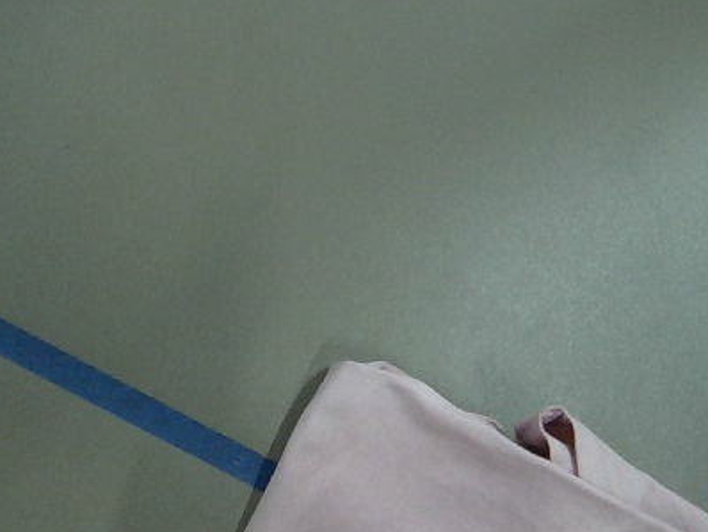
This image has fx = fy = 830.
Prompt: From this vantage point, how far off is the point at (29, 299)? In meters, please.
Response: 0.26 meters

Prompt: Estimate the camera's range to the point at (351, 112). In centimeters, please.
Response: 32 centimeters

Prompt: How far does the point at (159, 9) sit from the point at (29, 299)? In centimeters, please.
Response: 12 centimeters

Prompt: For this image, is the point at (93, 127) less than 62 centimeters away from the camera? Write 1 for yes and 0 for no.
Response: 1

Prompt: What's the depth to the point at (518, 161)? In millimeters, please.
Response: 331 millimeters

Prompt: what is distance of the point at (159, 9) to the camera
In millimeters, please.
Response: 306 millimeters

